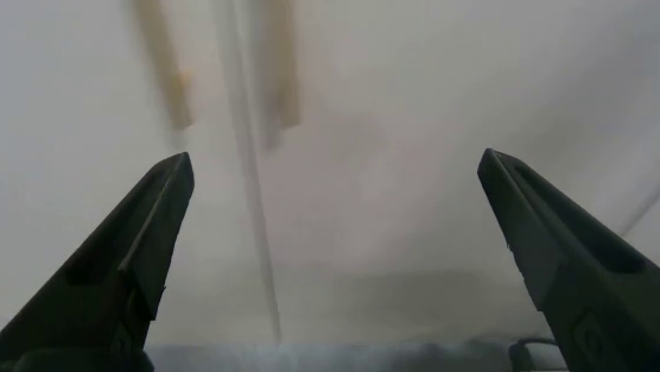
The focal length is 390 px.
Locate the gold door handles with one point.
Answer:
(157,46)

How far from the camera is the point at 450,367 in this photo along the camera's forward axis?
695 mm

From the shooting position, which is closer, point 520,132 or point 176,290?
point 520,132

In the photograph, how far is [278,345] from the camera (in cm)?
55.5

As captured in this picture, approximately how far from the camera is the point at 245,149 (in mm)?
290

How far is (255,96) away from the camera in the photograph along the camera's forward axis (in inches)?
10.17

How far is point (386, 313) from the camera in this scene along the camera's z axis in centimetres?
50.3

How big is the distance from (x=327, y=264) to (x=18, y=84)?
1.000ft

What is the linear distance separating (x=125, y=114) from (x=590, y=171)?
375mm

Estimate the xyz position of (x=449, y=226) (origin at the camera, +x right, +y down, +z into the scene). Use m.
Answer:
(0.114, 0.039, 0.375)

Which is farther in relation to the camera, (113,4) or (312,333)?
(312,333)

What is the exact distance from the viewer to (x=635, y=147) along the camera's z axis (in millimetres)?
317

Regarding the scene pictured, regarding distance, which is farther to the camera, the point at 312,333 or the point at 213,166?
the point at 312,333

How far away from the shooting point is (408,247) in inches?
15.61

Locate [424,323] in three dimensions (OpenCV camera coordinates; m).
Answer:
(0.129, 0.190, 0.534)

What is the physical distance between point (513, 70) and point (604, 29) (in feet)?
0.183

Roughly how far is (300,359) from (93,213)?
1.433 ft

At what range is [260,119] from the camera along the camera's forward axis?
27.2 centimetres
